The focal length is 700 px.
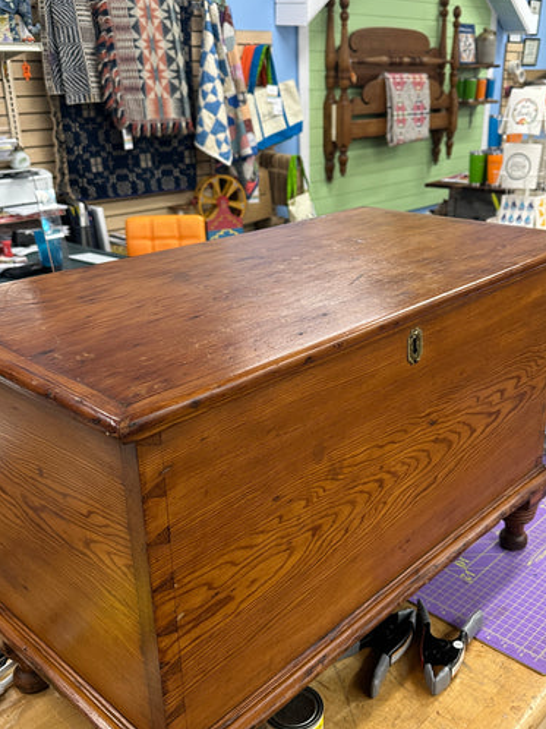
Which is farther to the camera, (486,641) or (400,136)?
(400,136)

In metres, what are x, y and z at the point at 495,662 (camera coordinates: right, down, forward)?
(0.32, 0.43, 1.00)

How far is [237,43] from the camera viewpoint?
3953 millimetres

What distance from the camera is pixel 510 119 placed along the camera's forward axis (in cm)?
313

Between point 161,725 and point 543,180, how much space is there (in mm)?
3186

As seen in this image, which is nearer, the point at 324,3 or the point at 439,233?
the point at 439,233

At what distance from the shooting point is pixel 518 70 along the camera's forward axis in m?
6.24

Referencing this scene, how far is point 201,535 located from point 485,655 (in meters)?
0.60

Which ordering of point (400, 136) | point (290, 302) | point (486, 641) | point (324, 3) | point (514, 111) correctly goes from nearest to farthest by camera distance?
point (290, 302)
point (486, 641)
point (514, 111)
point (324, 3)
point (400, 136)

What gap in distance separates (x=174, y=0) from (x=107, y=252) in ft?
4.74

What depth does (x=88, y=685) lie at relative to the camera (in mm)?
793

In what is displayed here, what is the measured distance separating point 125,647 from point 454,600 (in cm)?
63

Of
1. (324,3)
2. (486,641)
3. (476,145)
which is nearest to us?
(486,641)

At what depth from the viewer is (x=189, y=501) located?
24.4 inches

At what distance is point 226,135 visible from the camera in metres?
3.72

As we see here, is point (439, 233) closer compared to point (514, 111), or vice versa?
point (439, 233)

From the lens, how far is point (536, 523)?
1.34m

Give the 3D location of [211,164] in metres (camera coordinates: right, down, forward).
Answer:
(-0.34, -1.12, 3.99)

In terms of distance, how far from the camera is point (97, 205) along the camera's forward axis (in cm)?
359

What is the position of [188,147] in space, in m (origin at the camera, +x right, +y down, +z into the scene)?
(-0.45, -1.16, 3.79)

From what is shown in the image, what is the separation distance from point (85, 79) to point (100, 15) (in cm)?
28

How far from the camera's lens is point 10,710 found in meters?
0.93

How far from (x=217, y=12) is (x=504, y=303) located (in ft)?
10.2
